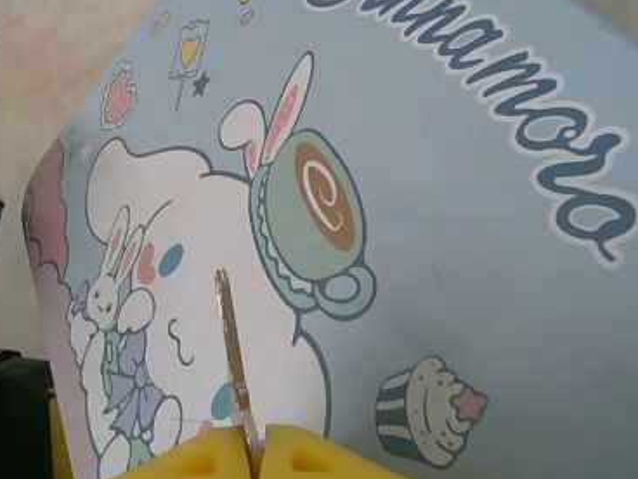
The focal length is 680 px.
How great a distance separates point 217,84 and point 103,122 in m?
0.046

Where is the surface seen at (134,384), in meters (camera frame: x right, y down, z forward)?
(-0.037, 0.029, 0.135)

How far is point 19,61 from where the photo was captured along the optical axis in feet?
1.392

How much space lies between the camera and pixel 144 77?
162 mm

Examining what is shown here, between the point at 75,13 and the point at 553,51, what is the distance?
0.359m

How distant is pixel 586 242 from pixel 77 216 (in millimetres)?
123

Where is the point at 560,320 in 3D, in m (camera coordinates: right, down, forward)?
(0.029, 0.010, 0.085)

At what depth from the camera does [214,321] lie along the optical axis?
0.124 meters

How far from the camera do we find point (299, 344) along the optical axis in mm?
109

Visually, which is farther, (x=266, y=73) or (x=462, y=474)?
(x=266, y=73)

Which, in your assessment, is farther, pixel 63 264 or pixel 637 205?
pixel 63 264

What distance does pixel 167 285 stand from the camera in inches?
5.34

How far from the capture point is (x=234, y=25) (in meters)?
0.143

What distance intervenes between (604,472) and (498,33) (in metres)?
0.060

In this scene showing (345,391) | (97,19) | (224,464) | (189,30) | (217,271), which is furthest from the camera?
(97,19)

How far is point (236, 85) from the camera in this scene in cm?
13.7

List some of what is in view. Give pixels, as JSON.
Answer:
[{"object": "key", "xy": [231, 354]}]

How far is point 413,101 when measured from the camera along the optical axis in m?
0.107
